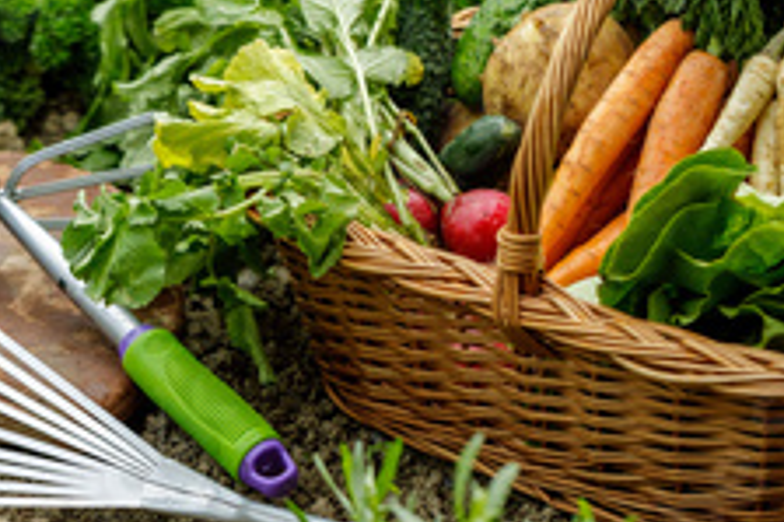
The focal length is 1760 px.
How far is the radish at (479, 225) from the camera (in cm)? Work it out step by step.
Opposite edges: (479, 188), (479, 262)
Real span ≈ 12.5 cm
Span in the image = 262 − 188 = 74 px
Distance = focal length × real span ÷ span in the image = 1760 × 12.5 ÷ 74 = 297.3 cm
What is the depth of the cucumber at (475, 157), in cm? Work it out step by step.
Opposite edges: (439, 153), (515, 153)
Real span ≈ 13.4 cm
Span in the image = 515 − 439 = 76 px
Distance = focal length × real span ÷ span in the image = 1760 × 13.4 ÷ 76 = 310.3 cm
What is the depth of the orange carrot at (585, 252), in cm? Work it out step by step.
Opposite edges: (549, 278), (629, 215)
Real span ≈ 17.2 cm
Span in the image = √((629 − 549)² + (278 − 215)²) = 102 px
Distance = focal length × real span ÷ span in the image = 1760 × 17.2 ÷ 102 = 296.8 cm
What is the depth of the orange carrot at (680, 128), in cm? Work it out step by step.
Opposite edges: (705, 51), (631, 207)
Real span ≈ 29.8 cm
Span in the image = √((705 − 631)² + (207 − 51)²) = 173 px
Distance = focal length × real span ÷ span in the image = 1760 × 29.8 ÷ 173 = 303.2 cm
